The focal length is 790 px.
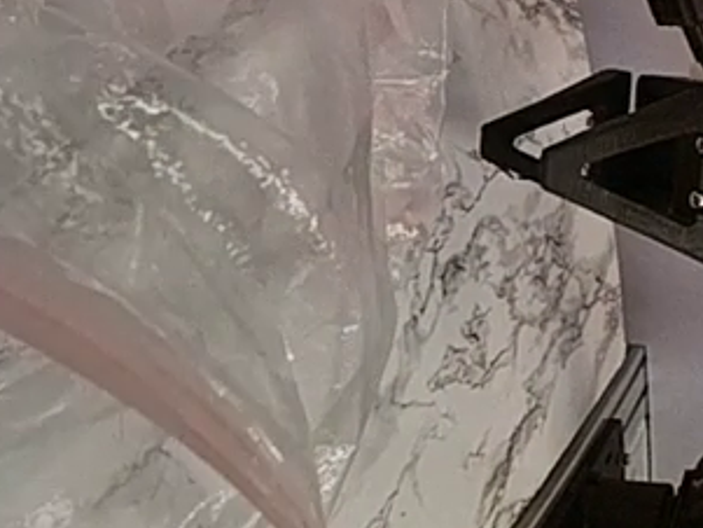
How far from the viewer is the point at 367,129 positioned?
32.2 cm

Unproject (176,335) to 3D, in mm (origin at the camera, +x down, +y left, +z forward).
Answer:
(21, 52, 228)

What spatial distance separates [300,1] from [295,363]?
13.5cm

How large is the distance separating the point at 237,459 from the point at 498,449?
21.1cm

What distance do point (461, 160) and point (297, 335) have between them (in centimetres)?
15.6

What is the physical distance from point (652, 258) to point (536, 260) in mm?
245

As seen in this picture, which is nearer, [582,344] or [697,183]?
[697,183]

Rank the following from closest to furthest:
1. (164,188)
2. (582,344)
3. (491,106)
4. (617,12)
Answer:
(164,188)
(491,106)
(582,344)
(617,12)

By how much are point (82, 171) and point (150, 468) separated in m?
0.087

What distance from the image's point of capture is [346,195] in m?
0.305

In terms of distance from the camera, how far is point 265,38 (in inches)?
10.59

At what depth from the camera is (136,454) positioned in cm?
21.4

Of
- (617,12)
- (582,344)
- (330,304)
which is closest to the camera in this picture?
(330,304)

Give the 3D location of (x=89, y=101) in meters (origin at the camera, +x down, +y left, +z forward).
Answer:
(-0.045, 0.072, 0.206)

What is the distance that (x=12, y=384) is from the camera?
18.2 centimetres

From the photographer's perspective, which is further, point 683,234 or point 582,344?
point 582,344

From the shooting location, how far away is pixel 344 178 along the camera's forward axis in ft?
0.997

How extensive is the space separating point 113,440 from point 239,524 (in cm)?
6.2

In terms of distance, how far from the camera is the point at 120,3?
0.709 feet

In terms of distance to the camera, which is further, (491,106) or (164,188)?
(491,106)

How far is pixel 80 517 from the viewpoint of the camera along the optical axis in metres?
0.196

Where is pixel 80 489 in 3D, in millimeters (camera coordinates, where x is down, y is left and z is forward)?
(61, 72, 197)

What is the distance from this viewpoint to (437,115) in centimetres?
37.3
